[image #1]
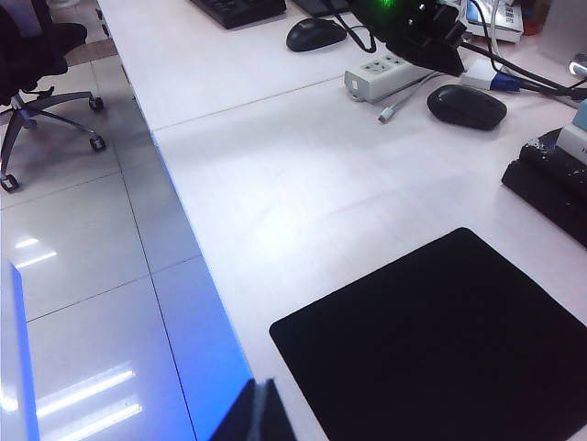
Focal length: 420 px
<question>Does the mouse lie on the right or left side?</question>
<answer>right</answer>
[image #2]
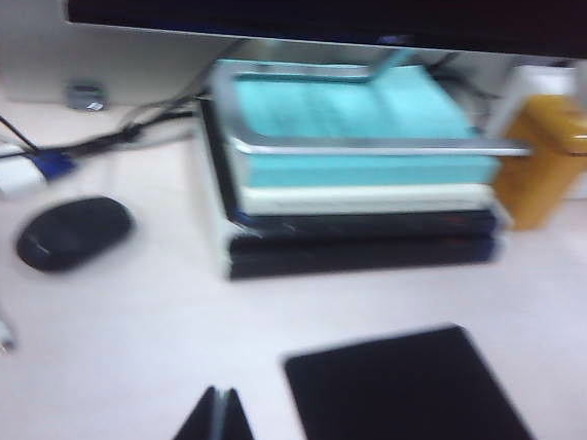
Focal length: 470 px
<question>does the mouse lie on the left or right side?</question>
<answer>left</answer>
